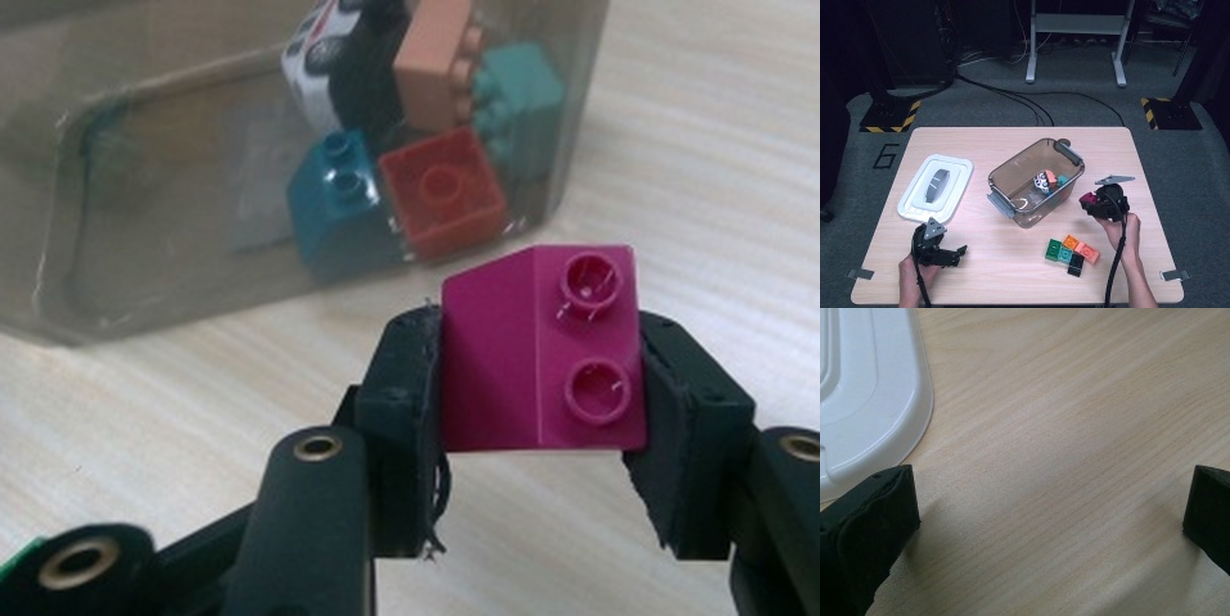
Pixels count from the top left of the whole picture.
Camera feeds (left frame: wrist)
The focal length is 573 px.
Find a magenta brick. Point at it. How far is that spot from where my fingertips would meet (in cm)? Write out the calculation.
Where the fingertips would meet: pixel (524, 348), depth ~ 11.2 cm
Magenta brick: pixel (543, 348), depth ~ 8.4 cm
Forward = object depth - fingertip depth = 8.4 - 11.2 = -2.8 cm
Right of the fingertips ~ 0.0 cm
Down from the fingertips ~ -0.2 cm
Total distance = sqrt(forward**2 + right**2 + down**2) = sqrt((-2.8)**2 + 0.0**2 + (-0.2)**2) = 2.8 cm
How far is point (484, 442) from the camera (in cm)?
8.9
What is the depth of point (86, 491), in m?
0.176
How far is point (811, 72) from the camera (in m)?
0.223
